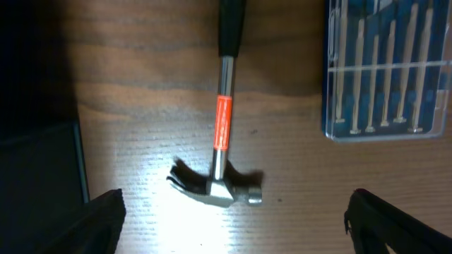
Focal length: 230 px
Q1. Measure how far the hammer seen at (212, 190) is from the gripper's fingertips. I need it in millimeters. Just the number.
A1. 62

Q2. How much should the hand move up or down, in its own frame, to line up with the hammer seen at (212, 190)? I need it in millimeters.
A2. 33 down

